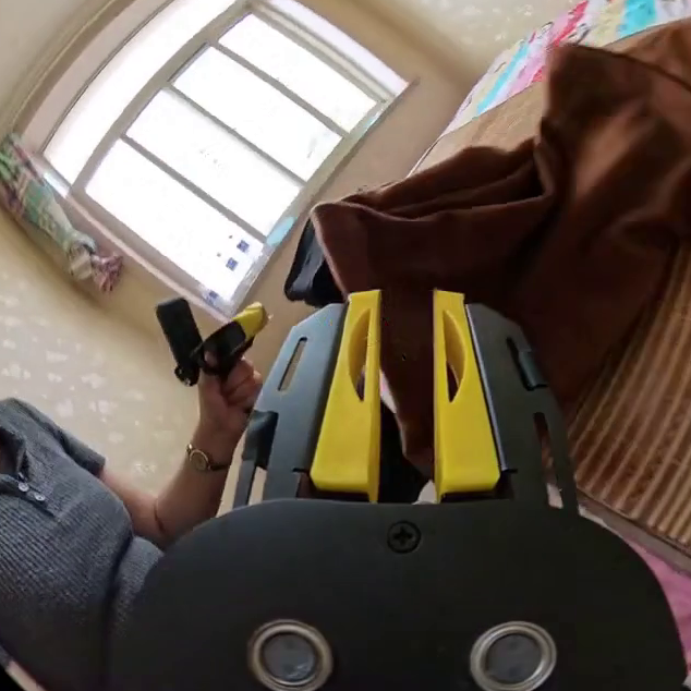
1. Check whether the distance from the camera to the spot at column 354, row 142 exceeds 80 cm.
yes
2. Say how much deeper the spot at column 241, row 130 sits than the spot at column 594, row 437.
135 cm
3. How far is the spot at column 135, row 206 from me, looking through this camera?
155 cm
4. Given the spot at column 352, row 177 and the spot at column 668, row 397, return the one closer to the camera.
the spot at column 668, row 397
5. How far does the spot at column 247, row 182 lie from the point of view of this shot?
161 cm
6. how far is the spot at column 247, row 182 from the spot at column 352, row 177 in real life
63 cm
